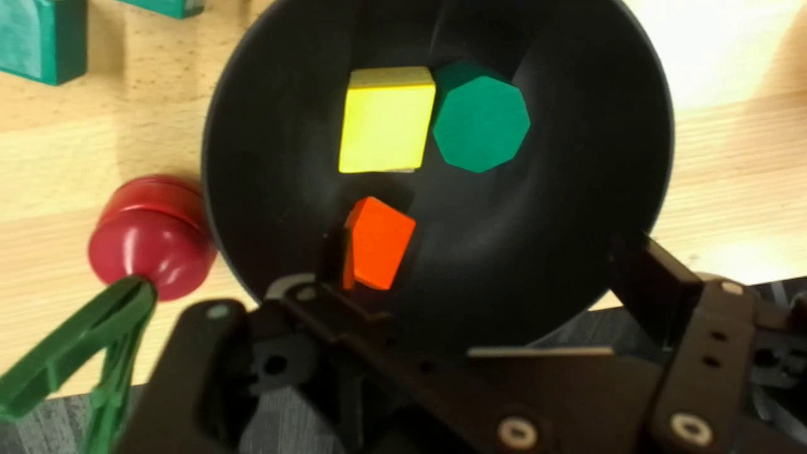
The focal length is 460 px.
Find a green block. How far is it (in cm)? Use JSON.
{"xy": [480, 127], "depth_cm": 18.4}
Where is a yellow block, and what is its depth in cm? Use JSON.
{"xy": [391, 92], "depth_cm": 17.4}
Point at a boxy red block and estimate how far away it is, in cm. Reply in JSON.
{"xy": [379, 226], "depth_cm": 21.7}
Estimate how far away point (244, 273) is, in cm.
18.1
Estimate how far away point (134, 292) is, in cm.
17.5
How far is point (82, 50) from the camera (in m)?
0.19
